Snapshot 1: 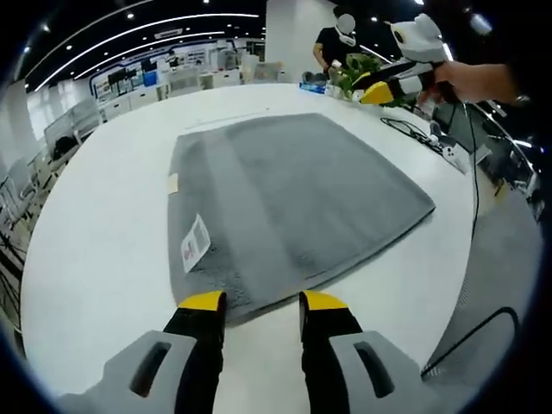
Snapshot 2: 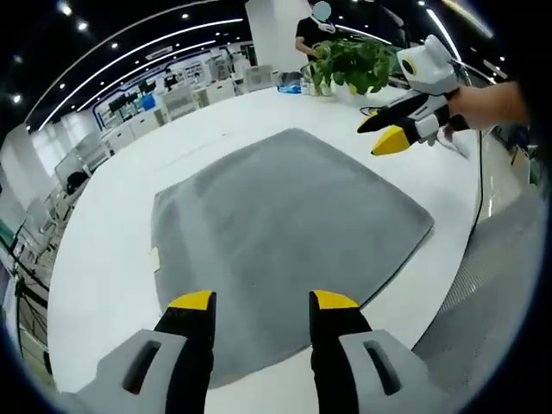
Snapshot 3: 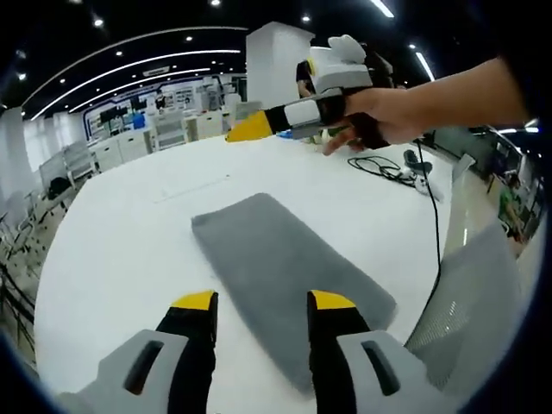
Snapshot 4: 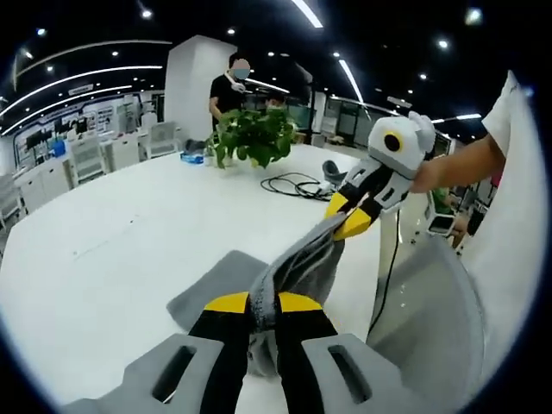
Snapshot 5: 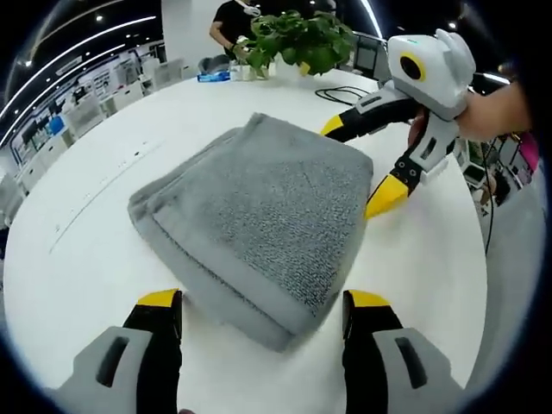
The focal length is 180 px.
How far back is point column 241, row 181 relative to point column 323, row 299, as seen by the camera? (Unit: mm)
48 mm.
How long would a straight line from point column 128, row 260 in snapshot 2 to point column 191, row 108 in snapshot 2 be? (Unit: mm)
2638 mm.
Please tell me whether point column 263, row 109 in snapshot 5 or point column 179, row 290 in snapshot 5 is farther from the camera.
Point column 263, row 109 in snapshot 5.
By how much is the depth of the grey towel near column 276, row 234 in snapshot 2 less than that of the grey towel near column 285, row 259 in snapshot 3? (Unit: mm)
62 mm.
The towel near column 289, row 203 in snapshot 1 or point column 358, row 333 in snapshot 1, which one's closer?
Point column 358, row 333 in snapshot 1.
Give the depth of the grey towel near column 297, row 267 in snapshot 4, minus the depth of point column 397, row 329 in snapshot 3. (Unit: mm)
-23 mm.
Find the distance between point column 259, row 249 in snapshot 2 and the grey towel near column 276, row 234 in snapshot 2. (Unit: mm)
30 mm.
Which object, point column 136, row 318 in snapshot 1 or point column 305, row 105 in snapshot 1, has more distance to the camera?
Point column 305, row 105 in snapshot 1.
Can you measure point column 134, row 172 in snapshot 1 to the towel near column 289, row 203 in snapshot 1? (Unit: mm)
265 mm.
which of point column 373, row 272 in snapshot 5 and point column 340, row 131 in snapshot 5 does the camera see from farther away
Point column 340, row 131 in snapshot 5.
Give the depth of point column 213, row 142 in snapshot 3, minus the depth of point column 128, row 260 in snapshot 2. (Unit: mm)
683 mm.
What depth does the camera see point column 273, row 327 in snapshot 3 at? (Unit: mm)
200 mm.
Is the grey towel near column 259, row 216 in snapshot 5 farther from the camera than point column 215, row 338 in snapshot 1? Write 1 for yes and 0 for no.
1
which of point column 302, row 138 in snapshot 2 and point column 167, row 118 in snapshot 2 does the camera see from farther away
Point column 167, row 118 in snapshot 2.
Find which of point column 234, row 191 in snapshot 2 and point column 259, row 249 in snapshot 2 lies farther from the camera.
Point column 234, row 191 in snapshot 2.
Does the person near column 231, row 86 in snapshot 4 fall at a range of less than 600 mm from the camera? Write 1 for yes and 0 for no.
0
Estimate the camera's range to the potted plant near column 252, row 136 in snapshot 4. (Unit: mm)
666 mm.
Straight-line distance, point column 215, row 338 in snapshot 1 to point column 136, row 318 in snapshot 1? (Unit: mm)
108 mm.
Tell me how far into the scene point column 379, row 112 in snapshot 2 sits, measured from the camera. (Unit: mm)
221 mm.
